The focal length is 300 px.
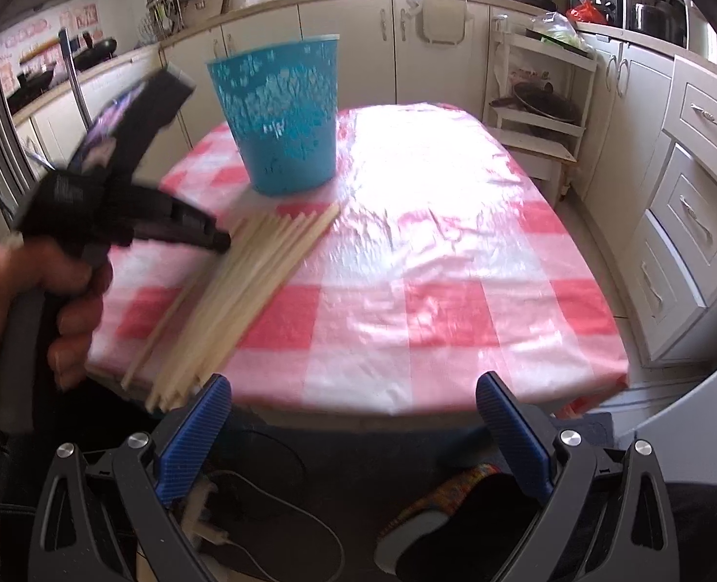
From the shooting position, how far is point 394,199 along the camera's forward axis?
27.9 centimetres

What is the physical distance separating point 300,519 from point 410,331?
1.553 ft

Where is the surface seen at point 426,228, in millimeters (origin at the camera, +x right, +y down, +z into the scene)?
(58, -53, 245)

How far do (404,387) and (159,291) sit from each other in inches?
8.29

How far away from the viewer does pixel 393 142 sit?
371mm

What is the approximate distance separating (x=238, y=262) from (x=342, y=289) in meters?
0.094

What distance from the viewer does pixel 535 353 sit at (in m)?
0.157

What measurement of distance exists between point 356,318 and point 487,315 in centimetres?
8.5

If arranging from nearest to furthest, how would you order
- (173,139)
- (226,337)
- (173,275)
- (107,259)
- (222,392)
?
(222,392)
(107,259)
(226,337)
(173,275)
(173,139)

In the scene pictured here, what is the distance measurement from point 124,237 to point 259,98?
0.170 metres

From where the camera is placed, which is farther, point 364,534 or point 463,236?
point 364,534

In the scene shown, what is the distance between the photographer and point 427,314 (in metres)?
0.186

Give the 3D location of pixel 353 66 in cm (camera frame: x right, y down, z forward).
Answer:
(-1.5, -91.8, 97.5)

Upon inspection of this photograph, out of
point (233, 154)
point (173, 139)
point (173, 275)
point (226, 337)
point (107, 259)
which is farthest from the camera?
point (173, 139)

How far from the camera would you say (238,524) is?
1.309 ft

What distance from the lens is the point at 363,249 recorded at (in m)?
0.234

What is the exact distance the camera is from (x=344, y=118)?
1.476ft

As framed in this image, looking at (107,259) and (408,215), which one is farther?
(408,215)

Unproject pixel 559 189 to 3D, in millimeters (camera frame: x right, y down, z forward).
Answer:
(691, -351, 820)

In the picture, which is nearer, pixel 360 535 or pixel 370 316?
pixel 370 316

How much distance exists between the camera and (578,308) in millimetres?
175

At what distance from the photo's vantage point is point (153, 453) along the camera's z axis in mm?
60

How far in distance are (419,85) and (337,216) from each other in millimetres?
1090
